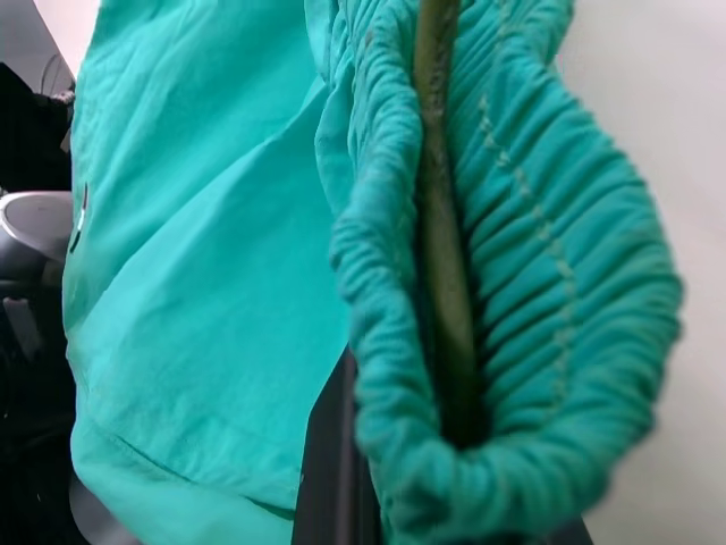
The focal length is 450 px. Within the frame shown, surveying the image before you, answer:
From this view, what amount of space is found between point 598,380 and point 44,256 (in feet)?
1.315

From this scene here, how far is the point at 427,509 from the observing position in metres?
0.056

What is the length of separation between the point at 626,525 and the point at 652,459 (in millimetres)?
20

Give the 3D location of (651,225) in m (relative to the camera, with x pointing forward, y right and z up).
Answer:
(0.079, 0.051, 0.009)

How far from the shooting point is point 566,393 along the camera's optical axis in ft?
0.233

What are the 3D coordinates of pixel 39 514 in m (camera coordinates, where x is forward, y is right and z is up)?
(0.274, -0.201, -0.148)

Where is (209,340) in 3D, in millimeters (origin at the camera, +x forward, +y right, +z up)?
(119, -41, -17)

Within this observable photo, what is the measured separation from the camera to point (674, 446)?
5.15 inches

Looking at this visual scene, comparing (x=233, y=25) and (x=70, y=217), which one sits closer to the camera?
(x=233, y=25)

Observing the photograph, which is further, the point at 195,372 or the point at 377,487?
the point at 195,372

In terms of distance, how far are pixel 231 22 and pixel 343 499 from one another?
15.4 centimetres

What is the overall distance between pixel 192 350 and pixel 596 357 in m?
0.097

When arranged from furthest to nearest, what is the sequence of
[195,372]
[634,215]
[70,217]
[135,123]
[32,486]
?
[70,217]
[32,486]
[135,123]
[195,372]
[634,215]

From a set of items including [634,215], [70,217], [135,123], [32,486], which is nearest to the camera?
[634,215]

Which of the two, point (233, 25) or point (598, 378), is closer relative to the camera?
point (598, 378)

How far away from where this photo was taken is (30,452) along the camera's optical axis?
27.9 centimetres

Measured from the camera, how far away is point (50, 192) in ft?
1.275

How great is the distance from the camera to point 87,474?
13.5 cm

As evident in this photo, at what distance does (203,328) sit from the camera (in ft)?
0.396

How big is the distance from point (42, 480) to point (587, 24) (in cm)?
38.4

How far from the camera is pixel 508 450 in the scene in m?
0.062

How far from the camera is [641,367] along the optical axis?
0.069m

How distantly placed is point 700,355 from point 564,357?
9.3 cm
